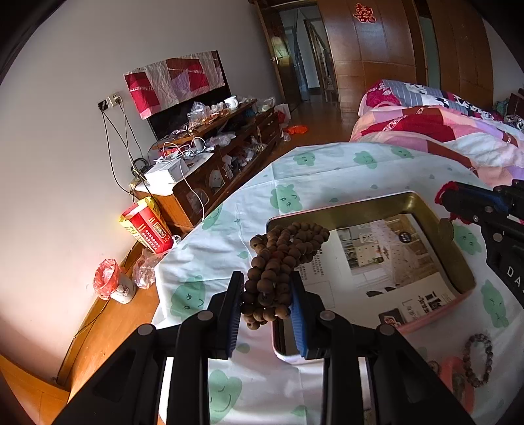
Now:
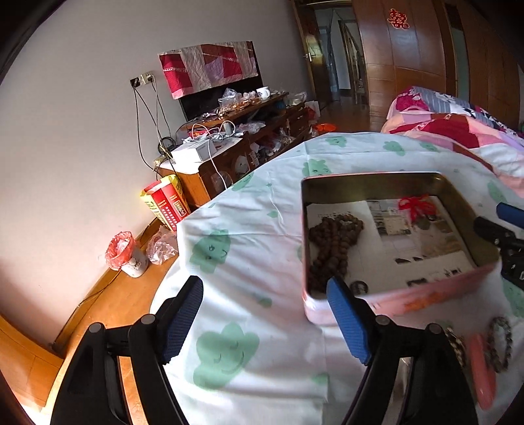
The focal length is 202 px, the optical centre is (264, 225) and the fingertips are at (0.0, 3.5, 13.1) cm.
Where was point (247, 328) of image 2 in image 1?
[230, 374]
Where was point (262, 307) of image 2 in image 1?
[241, 352]
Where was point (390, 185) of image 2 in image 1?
[360, 211]
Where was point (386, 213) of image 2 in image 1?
[357, 241]
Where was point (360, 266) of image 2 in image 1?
[332, 303]
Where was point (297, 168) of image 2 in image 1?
[265, 197]
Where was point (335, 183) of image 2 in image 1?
[302, 219]
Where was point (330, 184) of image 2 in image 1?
[296, 220]
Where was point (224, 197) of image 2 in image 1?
[195, 237]
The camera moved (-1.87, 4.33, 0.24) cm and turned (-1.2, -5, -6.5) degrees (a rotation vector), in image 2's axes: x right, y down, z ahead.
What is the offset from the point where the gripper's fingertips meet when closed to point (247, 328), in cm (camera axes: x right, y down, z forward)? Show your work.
Same point in image 1: (230, 374)
Lens distortion: too large to triangulate
Depth ≈ 14.4 cm
Right of the camera ≈ -1.3 cm
Down from the camera ≈ 8.2 cm
From the fingertips = (right, down, depth) - fingertips = (-1.3, 8.2, 14.4) - (0.0, 3.5, 13.1) = (-1.3, 4.7, 1.3) cm
Between the fingers? no
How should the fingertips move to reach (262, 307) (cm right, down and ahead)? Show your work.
Same point in image 1: (241, 352)
Lens distortion: too large to triangulate
Depth ≈ 16.0 cm
Right of the camera ≈ -0.1 cm
Down from the camera ≈ 6.9 cm
From the fingertips = (right, down, depth) - fingertips = (-0.1, 6.9, 16.0) - (0.0, 3.5, 13.1) = (-0.1, 3.4, 2.9) cm
Between the fingers? no
